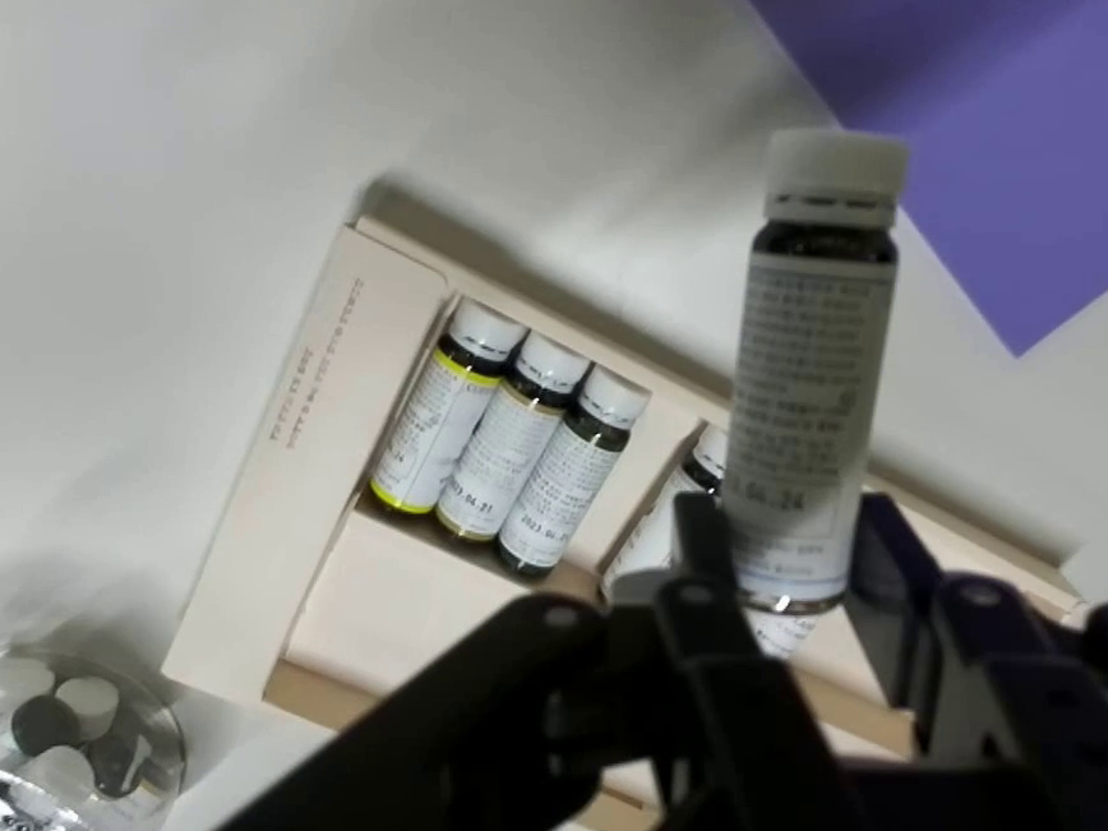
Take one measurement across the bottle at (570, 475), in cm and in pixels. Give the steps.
Real size ≈ 2.2 cm
Opposite edges: (540, 459), (597, 491)
Size in the image = √((597 − 540)² + (491 − 459)²) = 65 px
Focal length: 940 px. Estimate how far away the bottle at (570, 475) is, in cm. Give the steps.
Distance = focal length × real size ÷ size in the image = 940 × 2.2 ÷ 65 = 31.8 cm
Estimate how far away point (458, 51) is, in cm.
28.5
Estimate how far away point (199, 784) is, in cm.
38.9
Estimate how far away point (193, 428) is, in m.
0.328
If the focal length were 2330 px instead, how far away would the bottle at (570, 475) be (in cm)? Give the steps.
Distance = focal length × real size ÷ size in the image = 2330 × 2.2 ÷ 65 = 78.9 cm
